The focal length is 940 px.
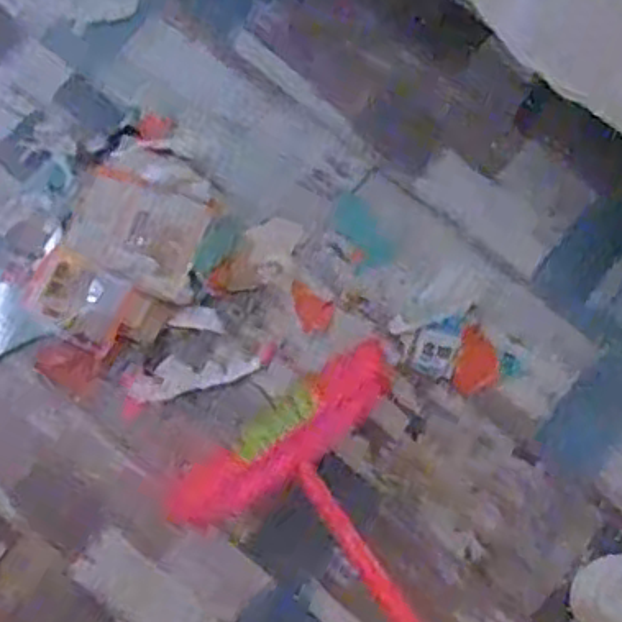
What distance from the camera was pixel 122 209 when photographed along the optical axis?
4.560 ft

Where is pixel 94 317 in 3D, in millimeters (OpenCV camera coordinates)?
(-299, 10, 1355)

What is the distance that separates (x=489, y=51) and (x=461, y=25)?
0.056 meters

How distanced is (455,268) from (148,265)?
0.434m

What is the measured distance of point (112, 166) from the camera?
4.675ft

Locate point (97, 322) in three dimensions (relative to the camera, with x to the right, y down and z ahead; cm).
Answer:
(-29.5, 1.7, 135.2)

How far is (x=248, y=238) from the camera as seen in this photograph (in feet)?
4.460

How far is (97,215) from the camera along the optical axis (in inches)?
54.90

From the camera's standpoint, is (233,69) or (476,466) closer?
(476,466)

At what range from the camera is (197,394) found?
4.370ft

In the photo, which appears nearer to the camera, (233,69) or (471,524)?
(471,524)

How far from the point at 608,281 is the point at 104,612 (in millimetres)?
822

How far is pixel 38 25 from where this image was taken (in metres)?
1.484

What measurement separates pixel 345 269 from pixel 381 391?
7.10 inches

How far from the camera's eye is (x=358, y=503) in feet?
4.136

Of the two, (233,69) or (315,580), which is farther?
(233,69)

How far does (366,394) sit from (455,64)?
47.6 cm

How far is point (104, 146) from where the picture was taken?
143.5cm

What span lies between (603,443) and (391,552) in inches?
13.09

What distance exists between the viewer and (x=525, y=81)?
1197mm

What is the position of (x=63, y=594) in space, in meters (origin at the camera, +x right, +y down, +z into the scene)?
(-0.332, 0.385, 1.304)
